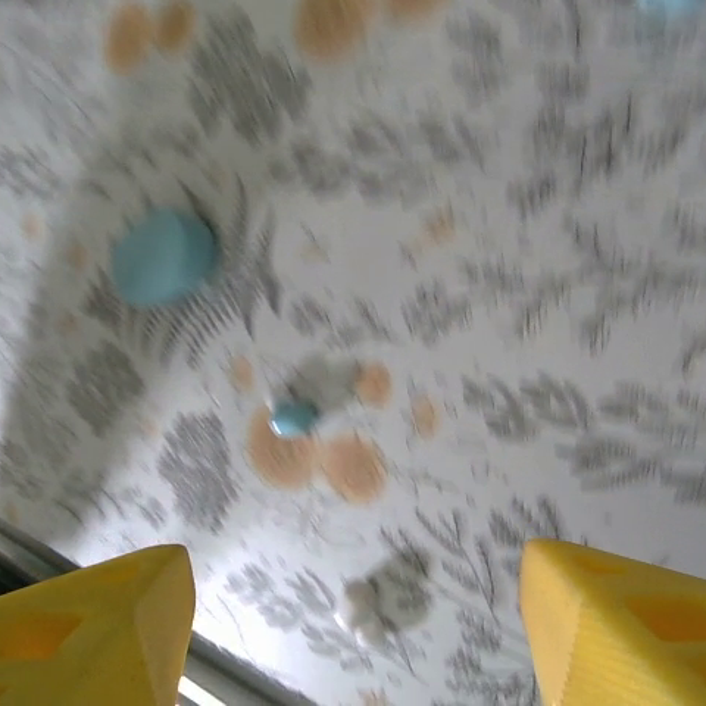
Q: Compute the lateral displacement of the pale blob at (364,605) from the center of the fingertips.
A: 0.6 cm right
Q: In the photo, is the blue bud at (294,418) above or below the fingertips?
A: above
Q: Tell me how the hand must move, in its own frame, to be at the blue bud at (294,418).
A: 2.4 cm left; 6.0 cm down; 14.6 cm forward
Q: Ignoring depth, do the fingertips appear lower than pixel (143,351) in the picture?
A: yes
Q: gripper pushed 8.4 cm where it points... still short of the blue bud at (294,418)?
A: yes
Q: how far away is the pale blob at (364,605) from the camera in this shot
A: roughly 24.4 cm
